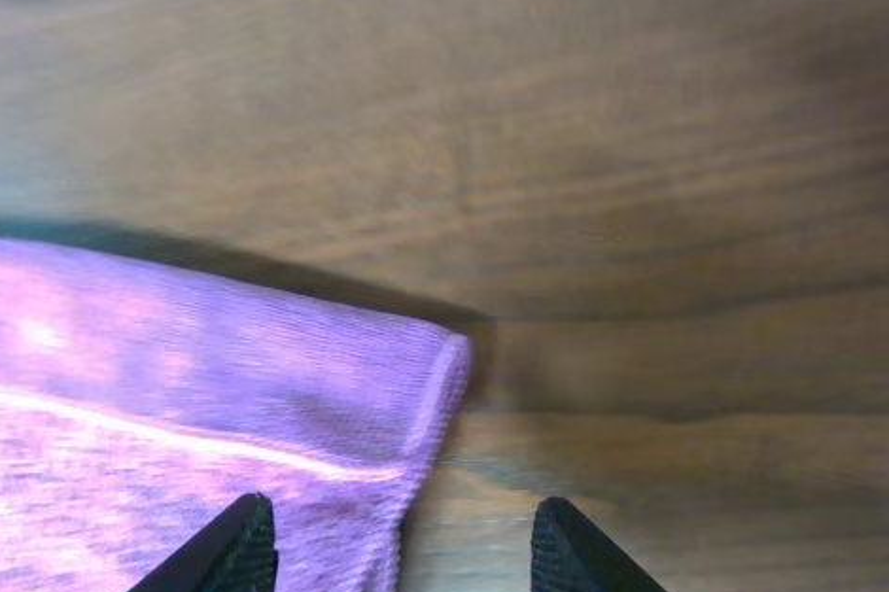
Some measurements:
You're trying to reach the lilac microfibre cloth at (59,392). Move left or right? Answer: Left, that's it.
Estimate how far from the lens the lilac microfibre cloth is. Answer: 19 cm from the camera.
